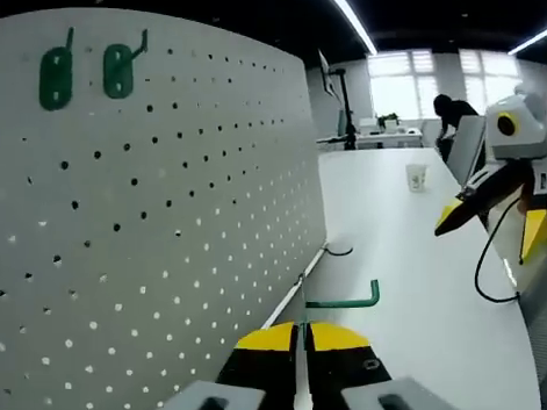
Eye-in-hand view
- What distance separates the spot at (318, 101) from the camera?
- 499.4 centimetres
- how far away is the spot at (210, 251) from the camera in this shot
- 22.8 centimetres
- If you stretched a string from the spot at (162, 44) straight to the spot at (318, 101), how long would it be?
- 539.0 centimetres
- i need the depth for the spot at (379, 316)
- 28.1 centimetres
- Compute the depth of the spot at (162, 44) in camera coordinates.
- 16.1 centimetres
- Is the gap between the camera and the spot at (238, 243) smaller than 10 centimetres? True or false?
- false
